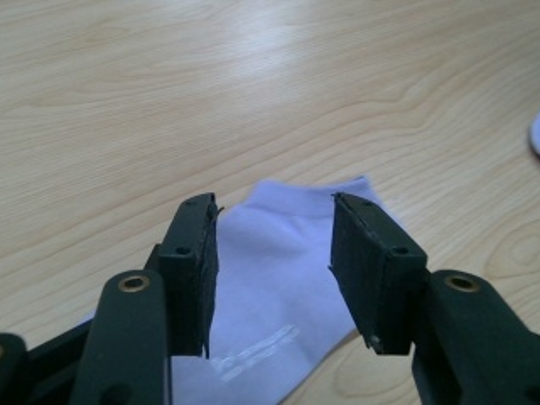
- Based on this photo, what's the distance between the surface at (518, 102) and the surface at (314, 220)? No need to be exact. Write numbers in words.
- nineteen centimetres
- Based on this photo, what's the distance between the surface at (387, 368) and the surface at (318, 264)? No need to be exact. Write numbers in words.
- five centimetres
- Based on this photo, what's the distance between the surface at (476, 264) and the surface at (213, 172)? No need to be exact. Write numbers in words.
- fifteen centimetres
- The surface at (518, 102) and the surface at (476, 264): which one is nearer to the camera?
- the surface at (476, 264)
